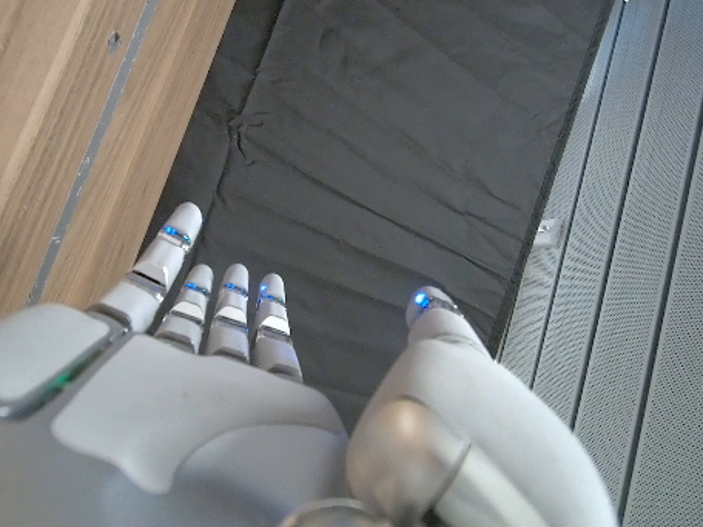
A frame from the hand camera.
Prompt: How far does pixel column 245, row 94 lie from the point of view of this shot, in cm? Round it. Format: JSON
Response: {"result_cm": 64}

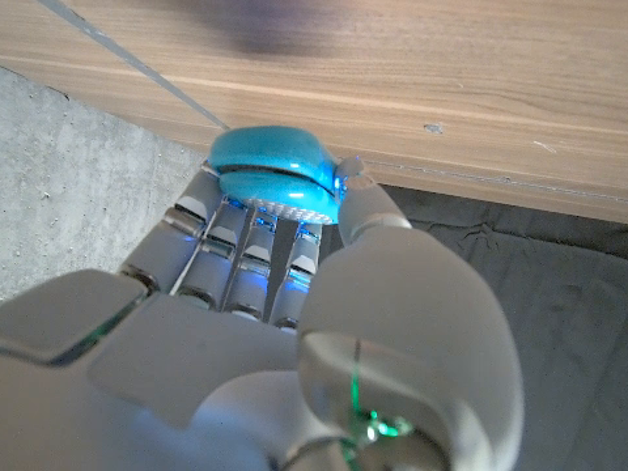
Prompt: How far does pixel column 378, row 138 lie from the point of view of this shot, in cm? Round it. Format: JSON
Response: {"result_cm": 35}

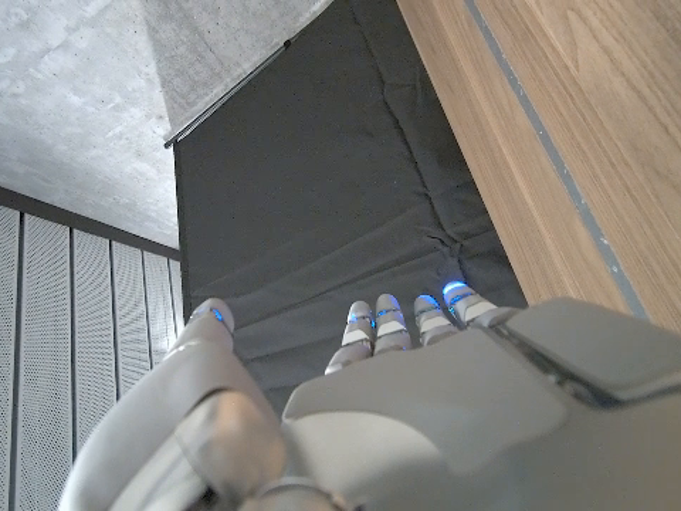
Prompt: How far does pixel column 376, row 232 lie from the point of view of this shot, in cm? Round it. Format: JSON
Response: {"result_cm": 75}

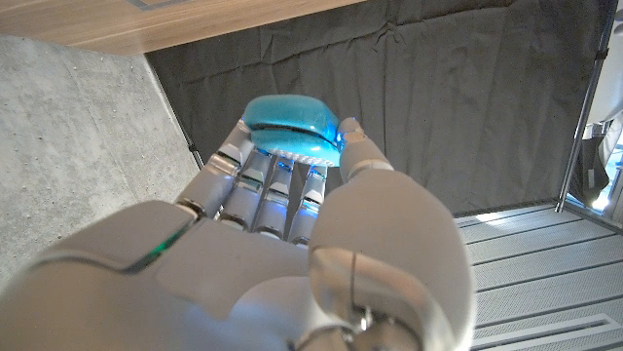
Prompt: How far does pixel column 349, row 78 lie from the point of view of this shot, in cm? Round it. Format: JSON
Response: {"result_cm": 76}

